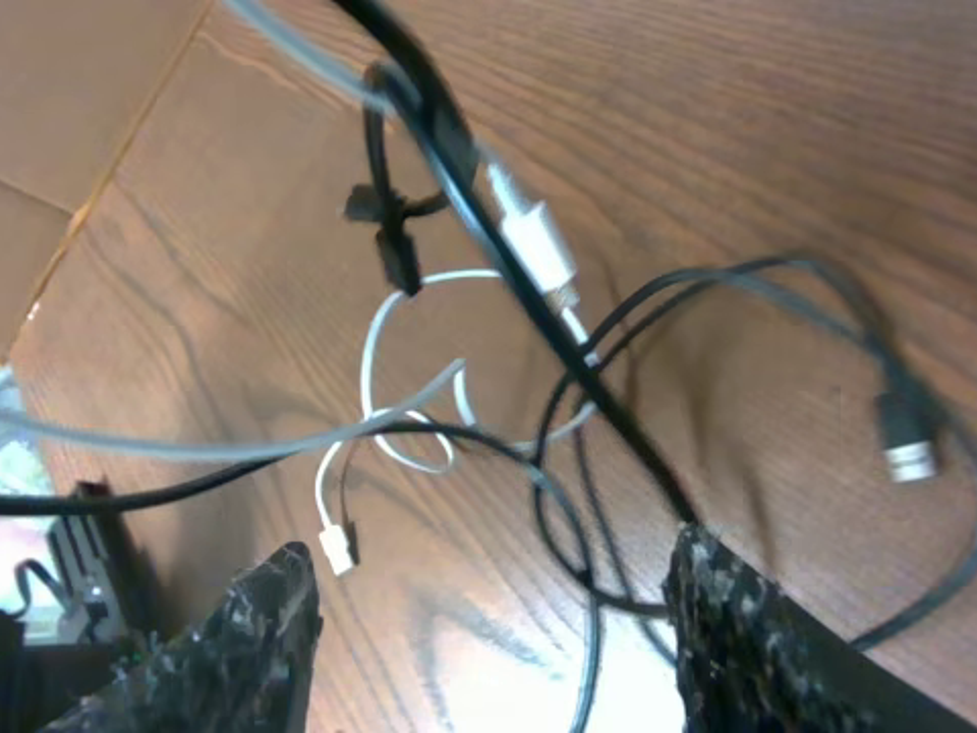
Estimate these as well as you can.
How long is the small plug at 900,416 in reality? Spell it out.
Three centimetres

